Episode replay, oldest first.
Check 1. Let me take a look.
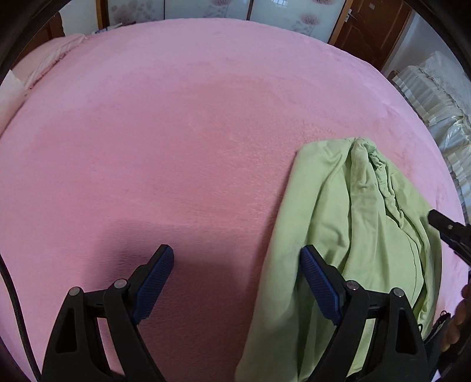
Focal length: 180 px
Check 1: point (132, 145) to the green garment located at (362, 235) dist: 23.2 cm
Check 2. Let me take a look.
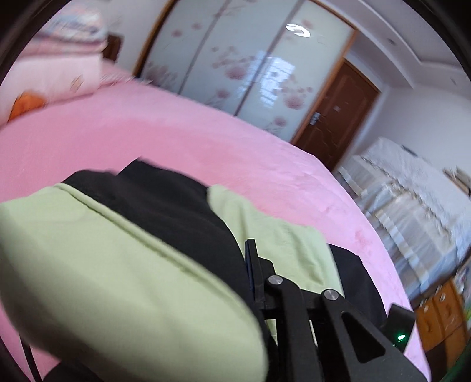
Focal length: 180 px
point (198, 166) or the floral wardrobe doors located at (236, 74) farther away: the floral wardrobe doors located at (236, 74)
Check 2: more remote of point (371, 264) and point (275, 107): point (275, 107)
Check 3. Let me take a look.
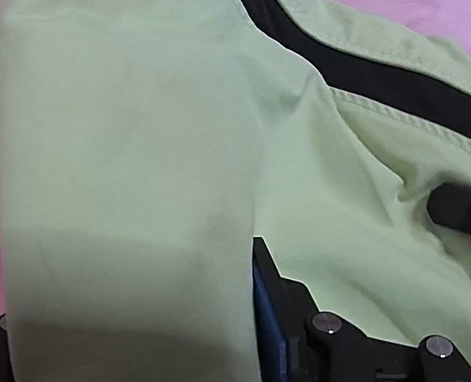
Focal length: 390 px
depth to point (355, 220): 19.1 cm
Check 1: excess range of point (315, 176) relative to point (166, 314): 4.0 cm
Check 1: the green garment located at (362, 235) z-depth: 11.5 cm
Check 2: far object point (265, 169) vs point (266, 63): point (266, 63)
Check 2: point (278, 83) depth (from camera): 159.0 cm
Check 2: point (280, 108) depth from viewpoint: 173.9 cm
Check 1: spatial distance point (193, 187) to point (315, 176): 10.6 cm
